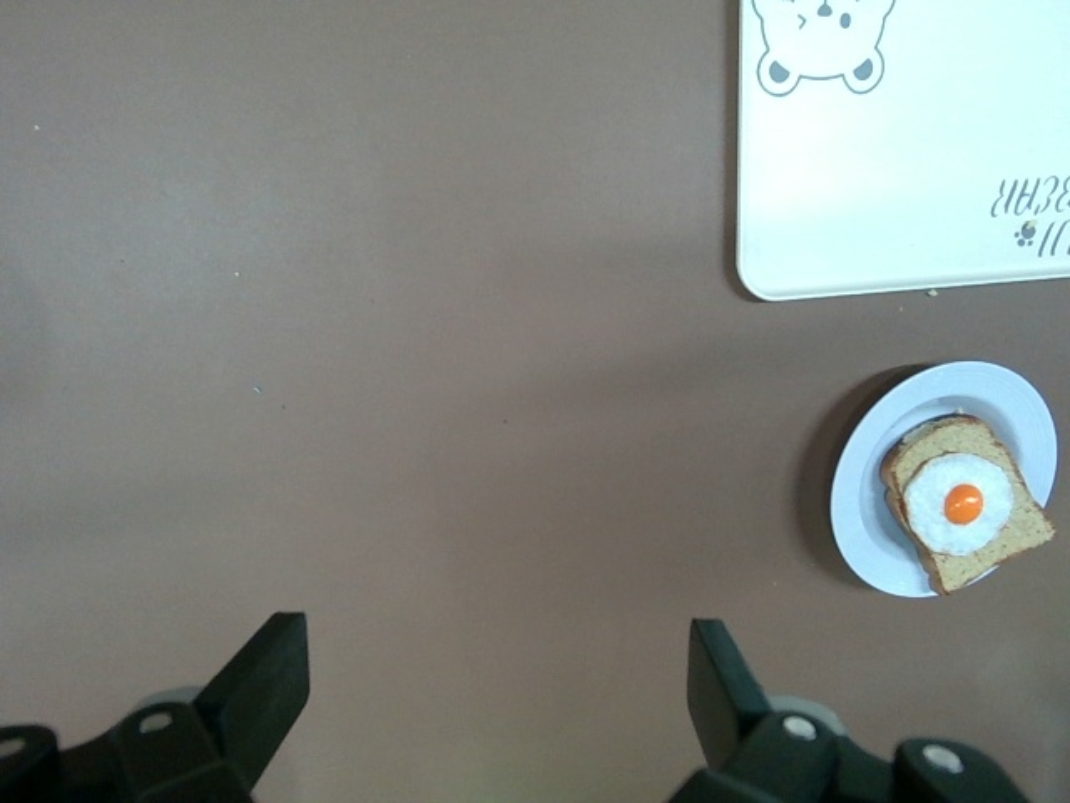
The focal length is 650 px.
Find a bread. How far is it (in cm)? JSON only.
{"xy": [953, 434], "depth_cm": 55.8}
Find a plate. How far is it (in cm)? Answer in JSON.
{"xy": [987, 392], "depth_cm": 54.7}
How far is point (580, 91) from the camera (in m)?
0.470
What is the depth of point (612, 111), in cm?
47.6
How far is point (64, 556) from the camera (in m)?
0.491
